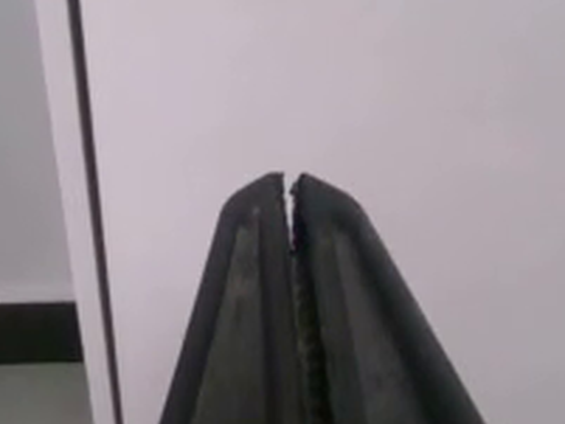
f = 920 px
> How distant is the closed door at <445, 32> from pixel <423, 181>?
Roughly 5.4 cm.
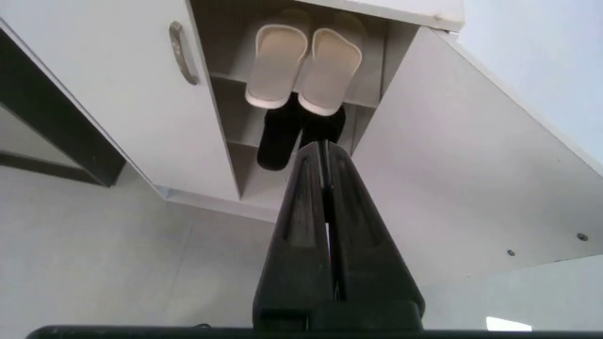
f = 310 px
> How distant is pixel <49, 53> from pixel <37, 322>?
Roughly 69.3 cm.
